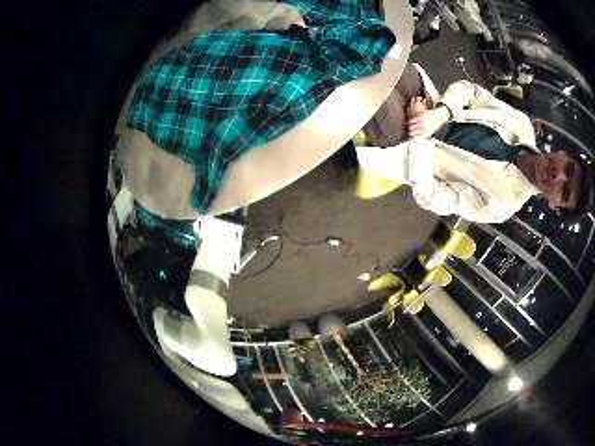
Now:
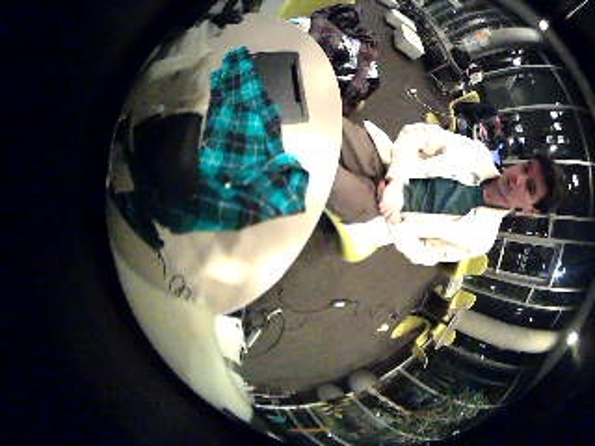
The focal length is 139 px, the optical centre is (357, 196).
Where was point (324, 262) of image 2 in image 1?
[332, 198]
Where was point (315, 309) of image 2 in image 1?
[310, 242]
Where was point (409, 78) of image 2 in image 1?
[461, 48]
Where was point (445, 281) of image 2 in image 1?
[430, 252]
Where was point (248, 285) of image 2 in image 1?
[271, 173]
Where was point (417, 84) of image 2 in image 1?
[467, 55]
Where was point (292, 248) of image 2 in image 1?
[337, 140]
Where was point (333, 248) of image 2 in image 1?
[343, 185]
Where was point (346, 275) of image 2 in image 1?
[348, 216]
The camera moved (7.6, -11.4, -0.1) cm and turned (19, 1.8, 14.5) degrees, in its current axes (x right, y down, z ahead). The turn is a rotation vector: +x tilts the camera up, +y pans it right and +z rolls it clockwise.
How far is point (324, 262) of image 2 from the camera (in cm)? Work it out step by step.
Match in image 1: (332, 198)
Lens distortion: small
Without the rotation = (332, 198) rotated by (-19, -1.8, -14.5) degrees = (333, 253)
Disparity in x = 333 − 324 = 9 px, too small to triangulate
Estimated depth ≈ 107.6 cm
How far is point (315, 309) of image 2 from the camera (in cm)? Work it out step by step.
Match in image 1: (310, 242)
Lens distortion: too large to triangulate
Estimated depth ≈ 102.3 cm
